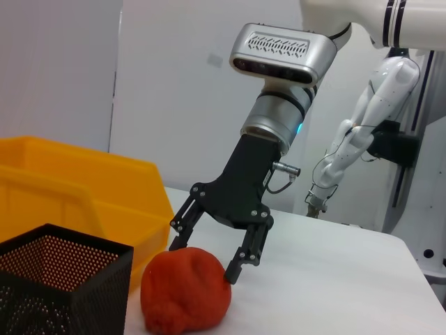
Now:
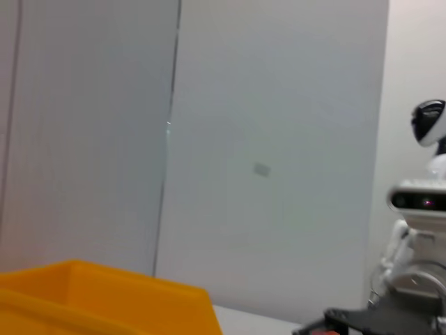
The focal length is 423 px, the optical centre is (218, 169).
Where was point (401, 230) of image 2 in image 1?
[346, 128]
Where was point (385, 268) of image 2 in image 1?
[327, 162]
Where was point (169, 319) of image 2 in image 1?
[121, 189]
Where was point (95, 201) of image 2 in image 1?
[45, 81]
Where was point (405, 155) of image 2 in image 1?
[358, 55]
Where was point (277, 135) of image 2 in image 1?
[231, 23]
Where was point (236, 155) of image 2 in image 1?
[190, 43]
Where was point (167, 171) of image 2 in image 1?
[119, 56]
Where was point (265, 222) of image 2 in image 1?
[216, 111]
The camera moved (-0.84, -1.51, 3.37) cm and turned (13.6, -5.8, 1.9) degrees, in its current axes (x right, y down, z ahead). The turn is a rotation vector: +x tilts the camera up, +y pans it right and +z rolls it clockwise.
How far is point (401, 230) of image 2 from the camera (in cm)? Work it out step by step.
Match in image 1: (346, 128)
Lens distortion: small
Without the rotation = (346, 128) rotated by (-13.6, 5.8, -1.9) degrees = (395, 224)
Parallax in x = 395 - 401 = -6 px, too small to triangulate
Depth ≈ 195.7 cm
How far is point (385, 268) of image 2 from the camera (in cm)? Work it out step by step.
Match in image 1: (327, 162)
Lens distortion: small
Without the rotation = (327, 162) rotated by (-13.6, 5.8, -1.9) degrees = (379, 261)
Parallax in y = 261 - 268 = -7 px, too small to triangulate
Depth ≈ 194.8 cm
